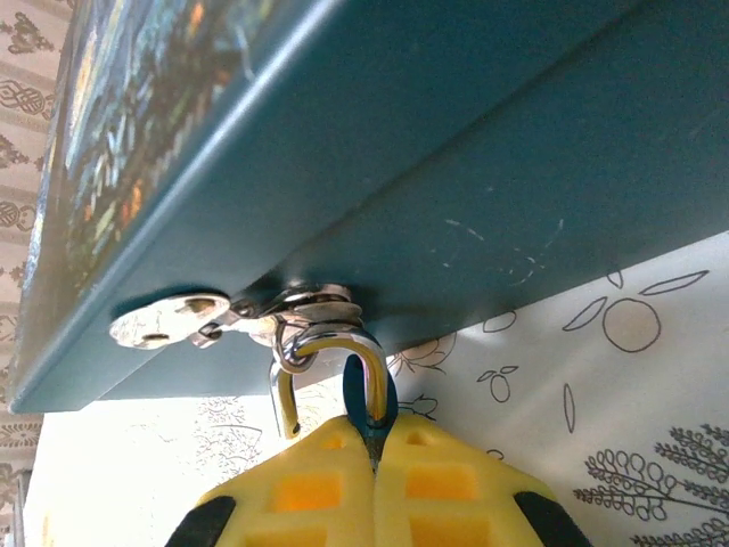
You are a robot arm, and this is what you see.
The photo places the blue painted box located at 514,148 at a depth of 5 cm.
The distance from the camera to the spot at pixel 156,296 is 6 cm.
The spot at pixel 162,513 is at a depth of 21 cm.
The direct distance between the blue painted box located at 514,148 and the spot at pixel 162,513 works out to 24 cm.
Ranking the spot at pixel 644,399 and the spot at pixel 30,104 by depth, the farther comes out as the spot at pixel 30,104.
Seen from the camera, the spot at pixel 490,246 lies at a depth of 7 cm.
